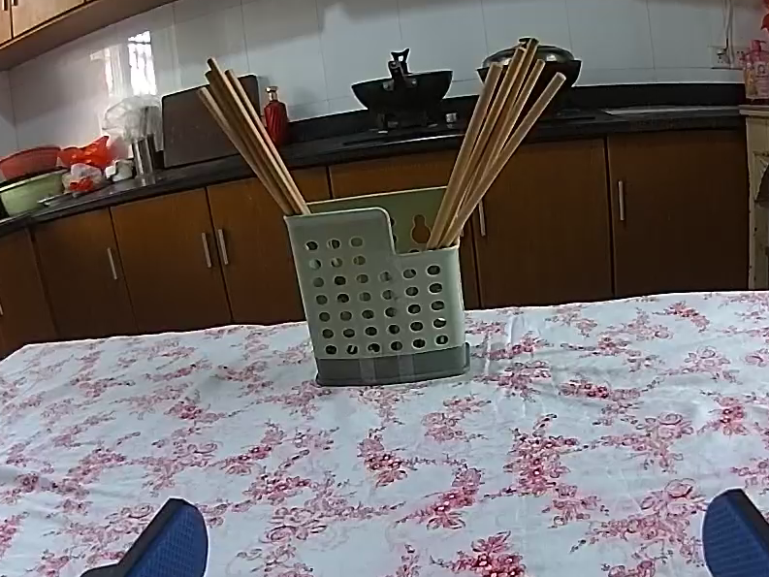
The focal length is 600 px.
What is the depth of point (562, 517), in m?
0.303
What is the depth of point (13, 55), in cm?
183.4
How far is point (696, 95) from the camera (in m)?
1.932
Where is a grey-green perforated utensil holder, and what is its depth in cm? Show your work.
Position in the image: (385, 300)
Edges: (302, 299), (459, 279)
Span in pixels = sqrt((459 - 302)**2 + (299 - 279)**2) = 158 px
Real span ~ 12.6 cm
Depth = focal length * real span / span in pixels = 600 * 12.6 / 158 = 47.8 cm
